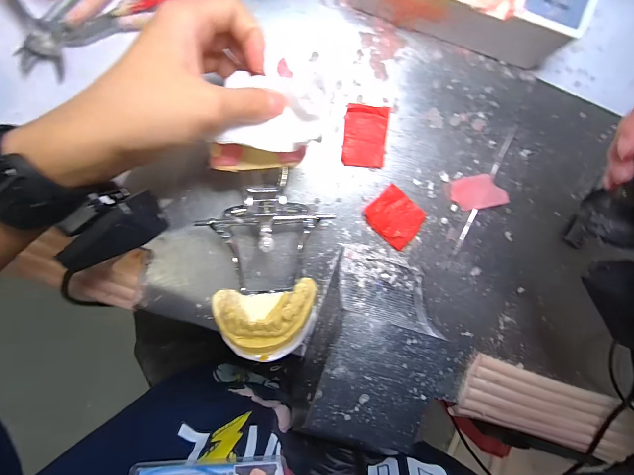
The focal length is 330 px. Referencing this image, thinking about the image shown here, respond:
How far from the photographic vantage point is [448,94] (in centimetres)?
30.6

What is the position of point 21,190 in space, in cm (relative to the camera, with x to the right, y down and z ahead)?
(-15.1, -2.4, 16.7)

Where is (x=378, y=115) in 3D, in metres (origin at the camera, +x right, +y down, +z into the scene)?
(0.055, -0.109, 0.293)

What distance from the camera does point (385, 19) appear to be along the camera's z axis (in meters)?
0.292

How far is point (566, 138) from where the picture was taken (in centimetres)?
32.1

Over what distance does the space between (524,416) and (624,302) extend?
17.7cm

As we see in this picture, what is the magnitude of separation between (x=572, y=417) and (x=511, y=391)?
0.083 meters

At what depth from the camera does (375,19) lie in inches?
11.58

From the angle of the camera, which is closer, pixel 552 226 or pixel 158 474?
pixel 158 474

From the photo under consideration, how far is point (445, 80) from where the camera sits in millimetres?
304

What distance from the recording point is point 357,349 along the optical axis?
0.230 metres

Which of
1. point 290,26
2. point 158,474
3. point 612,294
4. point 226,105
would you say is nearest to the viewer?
point 226,105

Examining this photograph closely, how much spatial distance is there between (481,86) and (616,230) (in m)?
0.167

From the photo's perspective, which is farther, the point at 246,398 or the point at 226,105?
the point at 246,398

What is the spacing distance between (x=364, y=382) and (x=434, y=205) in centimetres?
17.3

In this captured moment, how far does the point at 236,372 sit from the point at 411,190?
312 mm

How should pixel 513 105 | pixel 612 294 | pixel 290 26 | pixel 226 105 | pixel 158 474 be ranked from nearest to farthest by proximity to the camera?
pixel 226 105
pixel 158 474
pixel 612 294
pixel 290 26
pixel 513 105

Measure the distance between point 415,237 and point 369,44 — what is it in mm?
180

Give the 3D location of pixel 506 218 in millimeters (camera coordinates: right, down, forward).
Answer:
(185, -19, 321)

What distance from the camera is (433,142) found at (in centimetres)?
30.7

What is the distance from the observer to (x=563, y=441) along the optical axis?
357 millimetres

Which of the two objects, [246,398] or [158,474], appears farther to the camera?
[246,398]

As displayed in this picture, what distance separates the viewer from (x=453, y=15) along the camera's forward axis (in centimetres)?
26.7
